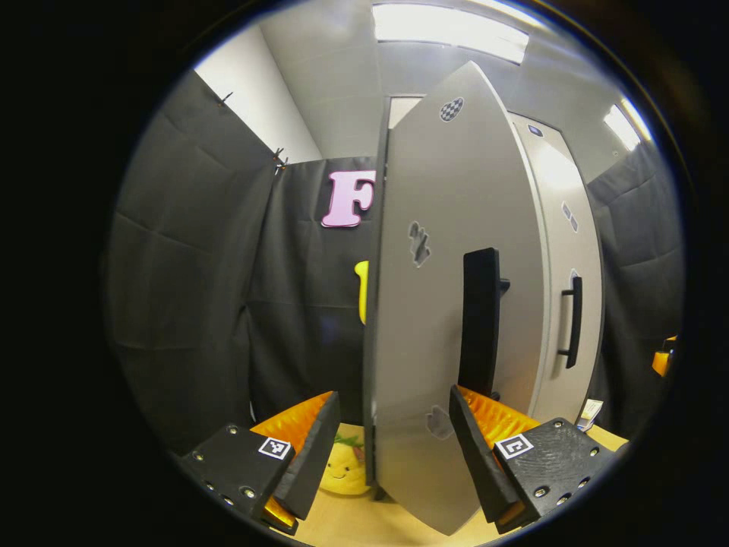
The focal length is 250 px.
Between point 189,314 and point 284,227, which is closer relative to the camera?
point 189,314

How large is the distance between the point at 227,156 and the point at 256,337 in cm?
102.0

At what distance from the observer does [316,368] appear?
1.06m

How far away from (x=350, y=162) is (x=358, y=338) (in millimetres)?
1033

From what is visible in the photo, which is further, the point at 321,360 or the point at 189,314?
the point at 321,360

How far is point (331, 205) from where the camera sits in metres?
1.18

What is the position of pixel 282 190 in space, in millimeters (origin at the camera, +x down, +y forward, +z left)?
(-518, 1223, 464)

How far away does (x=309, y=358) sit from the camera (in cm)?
107.1

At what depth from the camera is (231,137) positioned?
34.75 inches

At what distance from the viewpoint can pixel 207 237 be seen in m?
0.88

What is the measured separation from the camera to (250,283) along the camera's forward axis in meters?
1.15

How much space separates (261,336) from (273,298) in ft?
0.76

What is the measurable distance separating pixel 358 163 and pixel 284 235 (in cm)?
59.0

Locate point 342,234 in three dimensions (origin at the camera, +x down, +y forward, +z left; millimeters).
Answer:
(-211, 1140, 106)

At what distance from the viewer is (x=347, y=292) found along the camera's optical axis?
1.09 metres

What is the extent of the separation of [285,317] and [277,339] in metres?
0.13

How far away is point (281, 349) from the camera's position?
1.09 m

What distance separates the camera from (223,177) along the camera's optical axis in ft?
2.99

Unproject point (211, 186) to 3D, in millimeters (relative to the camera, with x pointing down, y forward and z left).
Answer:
(-427, 848, 690)

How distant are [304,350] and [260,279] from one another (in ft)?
1.47
